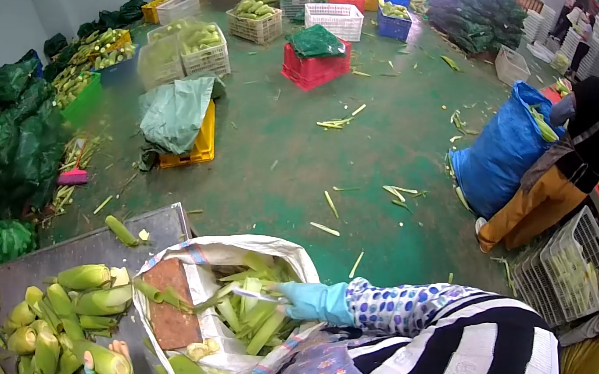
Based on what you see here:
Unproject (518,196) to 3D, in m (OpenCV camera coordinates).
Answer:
(1.291, 0.089, 1.199)

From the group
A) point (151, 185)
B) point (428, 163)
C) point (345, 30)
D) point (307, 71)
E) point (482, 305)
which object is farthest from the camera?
point (345, 30)

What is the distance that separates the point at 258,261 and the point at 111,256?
47.4 cm

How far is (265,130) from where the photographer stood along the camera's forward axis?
2.029m

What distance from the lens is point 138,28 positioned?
403.0cm

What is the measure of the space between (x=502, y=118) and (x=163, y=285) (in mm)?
1935

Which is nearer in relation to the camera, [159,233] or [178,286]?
[178,286]

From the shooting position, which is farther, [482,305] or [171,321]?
[171,321]

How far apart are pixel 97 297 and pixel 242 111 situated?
1.886m

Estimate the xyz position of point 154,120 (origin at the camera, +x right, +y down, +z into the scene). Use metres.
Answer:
(-1.006, -0.452, 1.640)

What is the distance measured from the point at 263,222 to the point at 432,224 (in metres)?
1.094

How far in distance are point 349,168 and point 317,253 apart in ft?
2.073

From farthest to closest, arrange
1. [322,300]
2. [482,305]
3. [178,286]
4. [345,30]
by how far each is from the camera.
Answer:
[345,30]
[178,286]
[322,300]
[482,305]

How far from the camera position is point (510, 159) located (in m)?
1.209

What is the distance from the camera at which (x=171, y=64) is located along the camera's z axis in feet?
7.318

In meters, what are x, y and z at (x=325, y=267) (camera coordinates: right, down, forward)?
(0.154, 0.469, 1.521)

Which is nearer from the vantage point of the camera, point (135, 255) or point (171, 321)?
point (171, 321)

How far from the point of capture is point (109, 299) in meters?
0.546

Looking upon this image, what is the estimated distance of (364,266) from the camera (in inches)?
59.66

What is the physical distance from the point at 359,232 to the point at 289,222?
0.425m

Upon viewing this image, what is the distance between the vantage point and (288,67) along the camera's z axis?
232.0 cm

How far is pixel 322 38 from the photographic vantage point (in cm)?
223.8

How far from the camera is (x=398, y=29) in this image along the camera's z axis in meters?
2.975
